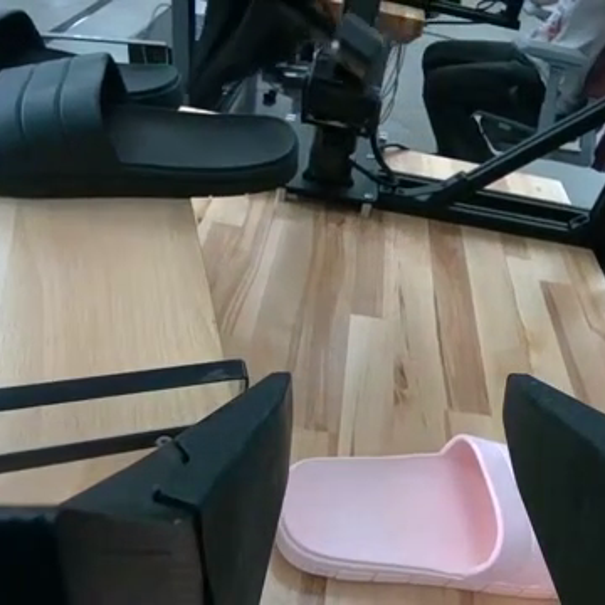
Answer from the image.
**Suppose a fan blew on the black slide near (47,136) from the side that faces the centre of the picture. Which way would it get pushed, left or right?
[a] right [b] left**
b

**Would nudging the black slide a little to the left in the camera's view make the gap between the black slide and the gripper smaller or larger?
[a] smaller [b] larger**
b

